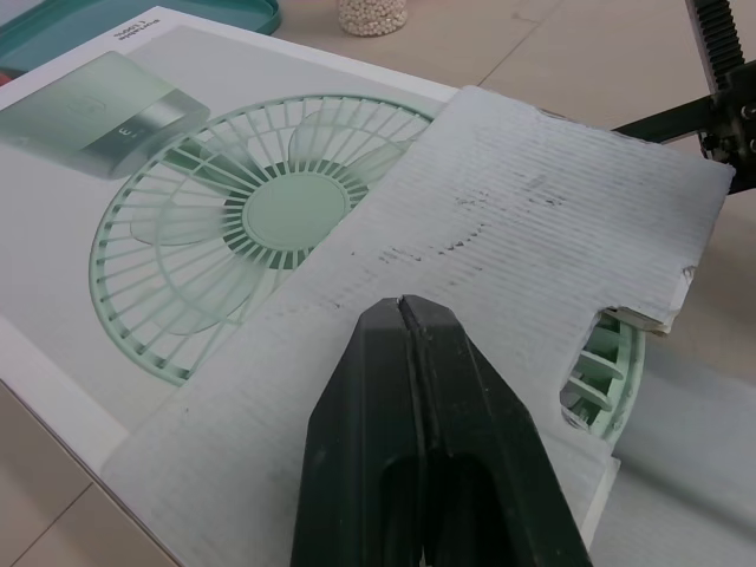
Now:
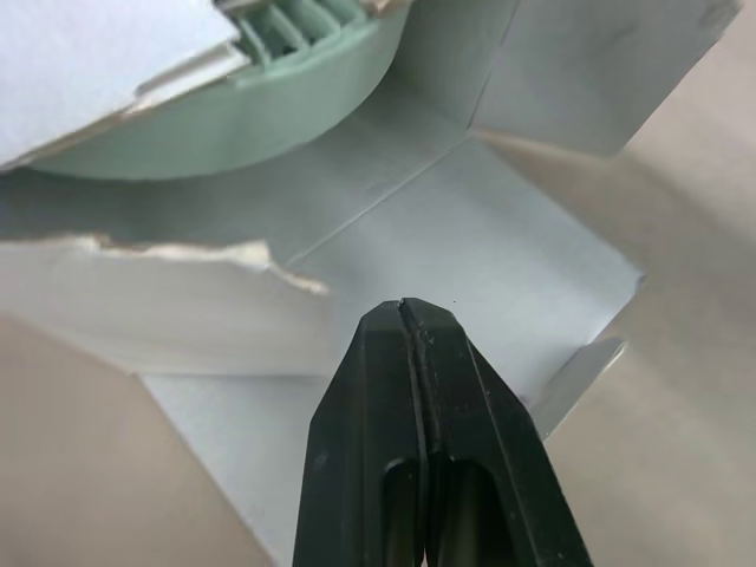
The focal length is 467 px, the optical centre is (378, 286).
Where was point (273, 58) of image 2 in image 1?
[594, 424]
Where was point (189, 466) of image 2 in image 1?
out of view
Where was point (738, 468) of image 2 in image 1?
out of view
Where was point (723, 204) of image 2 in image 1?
out of view
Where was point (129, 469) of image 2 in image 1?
out of view
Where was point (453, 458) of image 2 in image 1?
on the gripper
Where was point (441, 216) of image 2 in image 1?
[661, 425]
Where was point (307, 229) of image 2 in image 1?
hidden
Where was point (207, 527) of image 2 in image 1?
out of view
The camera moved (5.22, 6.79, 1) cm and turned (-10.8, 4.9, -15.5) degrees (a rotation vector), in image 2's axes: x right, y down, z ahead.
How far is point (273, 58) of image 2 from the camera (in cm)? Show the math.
In image 1: (594, 424)
Lens distortion: small
With the camera's turn undone = (594, 424) rotated by (10.8, -4.9, 15.5) degrees = (510, 373)
Shift in y = 373 − 58 = 315 px
Pixels from centre = 373 − 286 = 87 px
Depth = (focal length × move down − pixels from centre × move ahead) / shift = (467 × 6.79 − 87 × 1) / 315 = (3170.93 − 87) / 315 = 3083.93 / 315 = 9.8 cm
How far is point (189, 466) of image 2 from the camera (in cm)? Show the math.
In image 1: out of view, so can't triangulate
Depth by eye ≈ 12.9 cm
